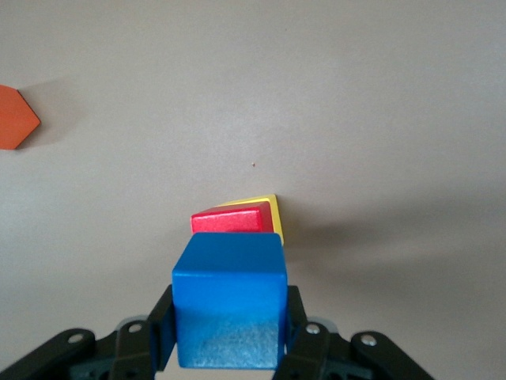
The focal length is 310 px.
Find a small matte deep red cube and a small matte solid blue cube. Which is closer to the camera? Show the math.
Small matte deep red cube: pixel (248, 217), depth ≈ 19.2 cm
Small matte solid blue cube: pixel (229, 276), depth ≈ 13.1 cm
Comparison: 13.1 < 19.2
Closer to the camera: small matte solid blue cube
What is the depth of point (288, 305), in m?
0.13
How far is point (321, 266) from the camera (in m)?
0.29
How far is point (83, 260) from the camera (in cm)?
34.1
